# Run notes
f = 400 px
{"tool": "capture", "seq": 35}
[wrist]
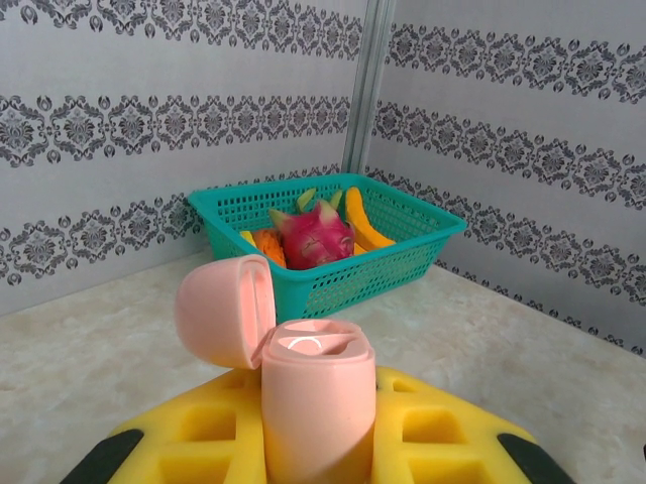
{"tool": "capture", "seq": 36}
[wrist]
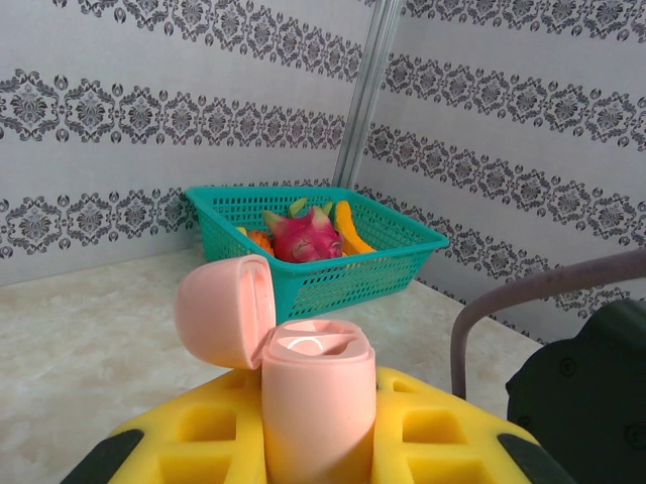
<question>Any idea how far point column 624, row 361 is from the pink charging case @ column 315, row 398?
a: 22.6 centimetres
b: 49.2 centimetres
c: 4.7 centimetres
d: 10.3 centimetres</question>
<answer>d</answer>
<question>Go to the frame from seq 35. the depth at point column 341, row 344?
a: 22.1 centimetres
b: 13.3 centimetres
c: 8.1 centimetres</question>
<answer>c</answer>
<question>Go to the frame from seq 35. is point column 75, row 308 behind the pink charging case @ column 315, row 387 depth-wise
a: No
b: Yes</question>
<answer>b</answer>
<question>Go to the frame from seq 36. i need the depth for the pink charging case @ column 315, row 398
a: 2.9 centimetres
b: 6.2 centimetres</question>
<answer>b</answer>
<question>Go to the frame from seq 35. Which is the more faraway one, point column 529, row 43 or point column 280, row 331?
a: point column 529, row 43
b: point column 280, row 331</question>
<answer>a</answer>
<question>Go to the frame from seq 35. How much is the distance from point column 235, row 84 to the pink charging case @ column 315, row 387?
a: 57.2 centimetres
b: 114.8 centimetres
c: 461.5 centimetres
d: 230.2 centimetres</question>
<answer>a</answer>
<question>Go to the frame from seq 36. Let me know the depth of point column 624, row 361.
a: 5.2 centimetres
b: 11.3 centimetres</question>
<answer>b</answer>
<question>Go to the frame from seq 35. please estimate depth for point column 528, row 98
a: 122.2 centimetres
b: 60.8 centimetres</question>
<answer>b</answer>
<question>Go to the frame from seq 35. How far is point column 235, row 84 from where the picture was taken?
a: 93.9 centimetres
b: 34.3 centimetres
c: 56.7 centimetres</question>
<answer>c</answer>
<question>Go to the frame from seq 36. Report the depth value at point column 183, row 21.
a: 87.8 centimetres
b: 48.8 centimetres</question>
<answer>b</answer>
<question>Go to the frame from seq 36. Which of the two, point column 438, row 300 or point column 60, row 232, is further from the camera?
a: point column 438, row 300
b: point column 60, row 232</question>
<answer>a</answer>
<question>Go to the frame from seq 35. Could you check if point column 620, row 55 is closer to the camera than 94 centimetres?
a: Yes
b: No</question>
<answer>a</answer>
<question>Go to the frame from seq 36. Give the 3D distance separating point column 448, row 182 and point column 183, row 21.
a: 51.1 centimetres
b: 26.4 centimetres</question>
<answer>a</answer>
